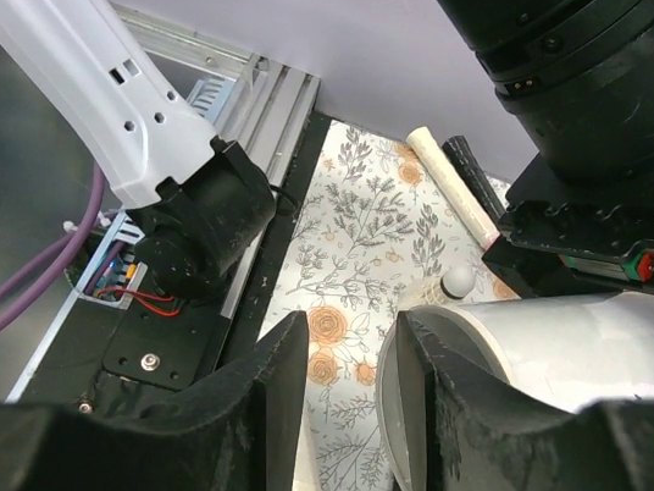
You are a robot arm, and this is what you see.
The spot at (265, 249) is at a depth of 46.6 centimetres.
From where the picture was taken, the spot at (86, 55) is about 26.3 centimetres away.
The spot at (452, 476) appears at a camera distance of 7.4 centimetres.
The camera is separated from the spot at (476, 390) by 8.3 centimetres.
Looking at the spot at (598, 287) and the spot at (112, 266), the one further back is the spot at (112, 266).
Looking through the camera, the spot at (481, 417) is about 6.5 centimetres away.
